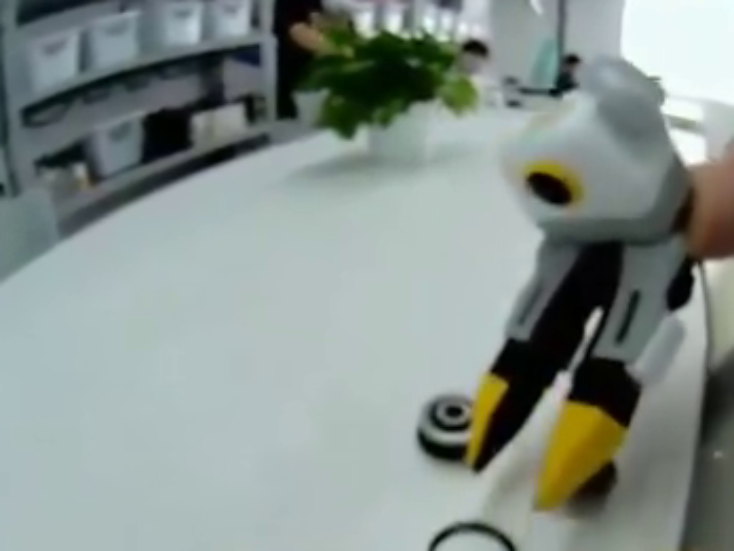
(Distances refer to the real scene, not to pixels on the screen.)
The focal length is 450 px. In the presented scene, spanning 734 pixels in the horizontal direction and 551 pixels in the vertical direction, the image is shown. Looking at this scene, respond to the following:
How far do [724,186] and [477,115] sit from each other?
5.032ft

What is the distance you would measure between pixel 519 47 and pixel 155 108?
3.874 metres

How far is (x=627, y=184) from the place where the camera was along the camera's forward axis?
15.8cm

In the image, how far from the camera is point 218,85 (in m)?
2.660

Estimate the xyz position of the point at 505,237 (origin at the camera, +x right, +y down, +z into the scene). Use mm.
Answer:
(161, -48, 513)

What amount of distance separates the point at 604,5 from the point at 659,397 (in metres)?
5.421

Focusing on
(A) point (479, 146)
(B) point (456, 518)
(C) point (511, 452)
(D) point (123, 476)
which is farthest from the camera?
(A) point (479, 146)

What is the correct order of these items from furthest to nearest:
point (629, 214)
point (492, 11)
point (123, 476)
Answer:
point (492, 11)
point (123, 476)
point (629, 214)

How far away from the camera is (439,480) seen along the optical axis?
0.227m

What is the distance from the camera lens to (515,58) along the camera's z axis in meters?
4.524

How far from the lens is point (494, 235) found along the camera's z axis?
1.709 ft

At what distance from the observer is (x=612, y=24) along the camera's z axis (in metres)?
3.967

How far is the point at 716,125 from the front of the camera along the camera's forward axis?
3.591 meters

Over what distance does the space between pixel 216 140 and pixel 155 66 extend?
1.914 ft

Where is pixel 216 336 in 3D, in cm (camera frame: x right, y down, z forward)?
(-14.1, 5.0, 39.9)

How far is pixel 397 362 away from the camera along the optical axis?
32.8 cm

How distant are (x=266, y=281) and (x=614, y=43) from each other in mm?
5228

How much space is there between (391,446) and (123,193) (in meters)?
2.606

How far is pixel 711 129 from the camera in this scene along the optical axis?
3.639 m

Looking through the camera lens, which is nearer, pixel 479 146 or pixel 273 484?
pixel 273 484

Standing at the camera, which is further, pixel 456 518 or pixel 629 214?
pixel 456 518

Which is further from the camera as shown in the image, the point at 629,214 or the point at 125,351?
the point at 125,351

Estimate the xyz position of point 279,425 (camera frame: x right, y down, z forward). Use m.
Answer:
(-0.061, 0.096, 0.285)
